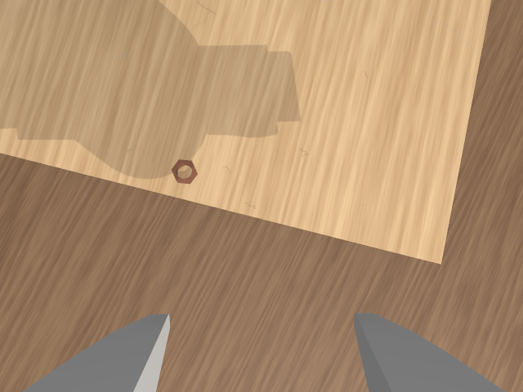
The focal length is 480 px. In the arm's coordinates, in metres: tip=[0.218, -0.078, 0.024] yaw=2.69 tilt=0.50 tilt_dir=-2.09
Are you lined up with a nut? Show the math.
Nut: at (181, 164)
Going straight down, the gripper lands at: (254, 297)
Error right in the image: about -0.032 m
Error up in the image: about 0.058 m
Image right, in the arm's axes = (cos(yaw), sin(yaw)) = (cos(2.69), sin(2.69)) = (-0.900, 0.436)
Image up, in the arm's axes = (-sin(yaw), cos(yaw)) = (-0.436, -0.900)
Move = error right * image right + error up * image up = -0.032 * (-0.900, 0.436) + 0.058 * (-0.436, -0.900) = (0.004, -0.066) m
New position = tip + move = (0.218, -0.078) + (0.004, -0.066) = (0.222, -0.144) m
Length of the move = sqrt(0.004^2 + (-0.066)^2) = 0.066 m
Lined up (within 0.02 m)? 0.066 >= 0.02, so no
